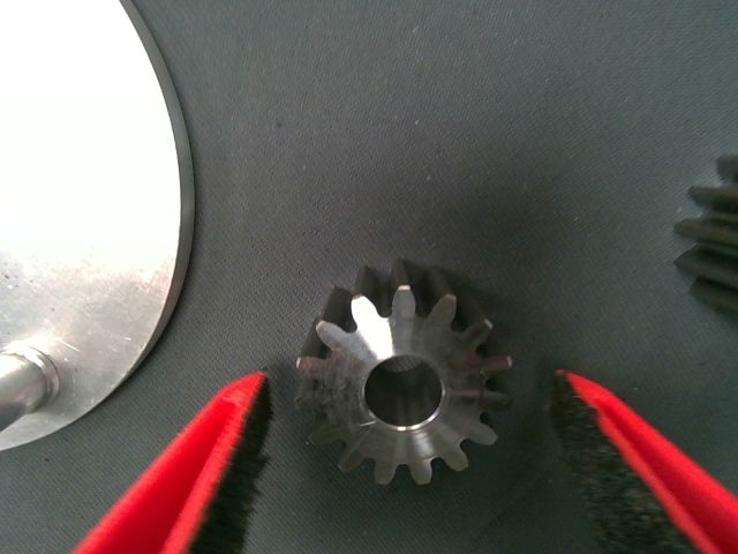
Which object, the point at (42,299) or the point at (611,523), has more distance to the camera?
the point at (42,299)
How far into the scene is the point at (626,156), counting from the camera, in millimetres? No need to be exact. Say it as you would aloud.
ninety-seven millimetres
Give me the range from the camera to the point at (230,282). (Unit: millimetres) No need to be exact. Say it as you would aloud.
one hundred five millimetres
How much distance separates the camera from the point at (85,346), in millimetres? No need to be exact. Say it as you would aloud.
one hundred two millimetres
Work out how far the point at (450,312) is from the camera's viewpoint. (Unit: millimetres) No need to be exact. Say it as you would aloud.
eighty-two millimetres
the depth at the point at (491,499), in millimetres? No need to be exact. Say it as you would aloud.
one hundred eighteen millimetres
Taking depth into account, what's the distance between the point at (450,312) and the point at (230,282), in millimetres? No need to be exact. Say it as you would aloud.
fifty-three millimetres
